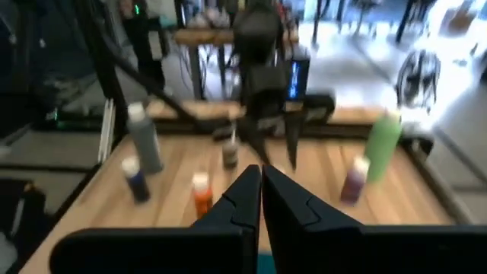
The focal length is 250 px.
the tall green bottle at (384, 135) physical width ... 5.0 centimetres
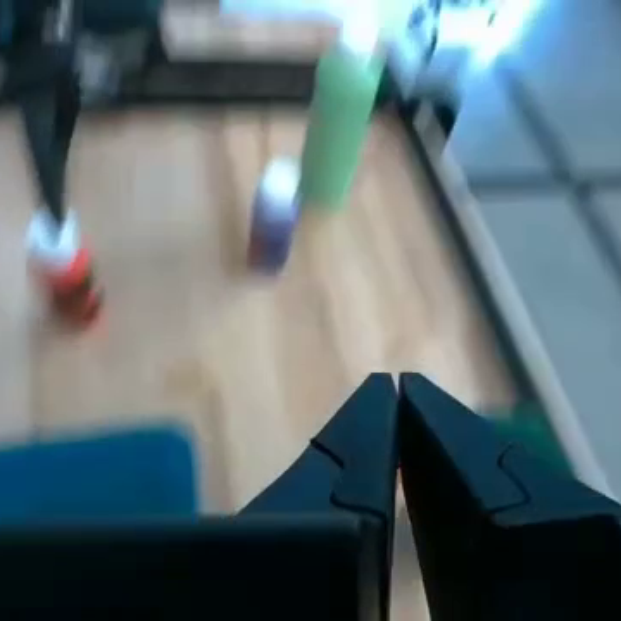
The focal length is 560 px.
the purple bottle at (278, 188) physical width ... 3.3 centimetres
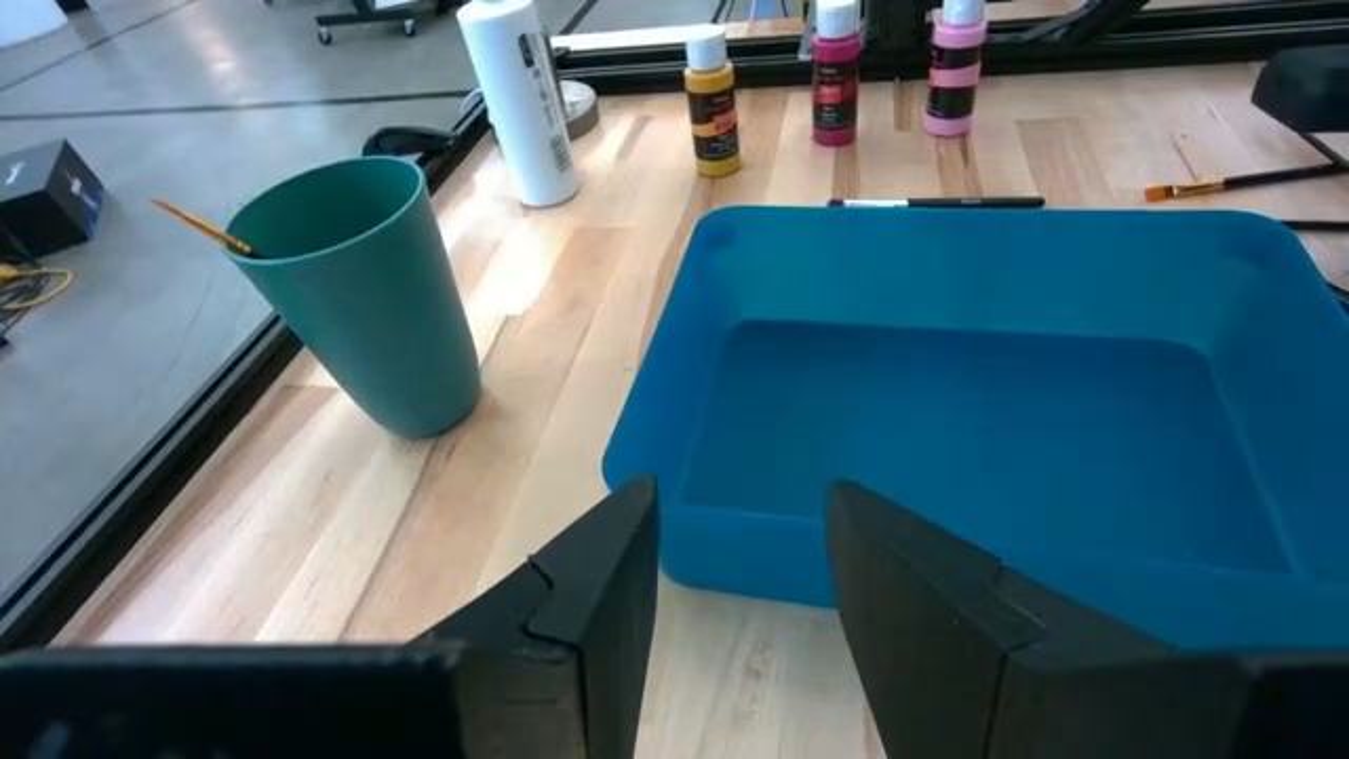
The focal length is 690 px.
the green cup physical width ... 7.6 centimetres
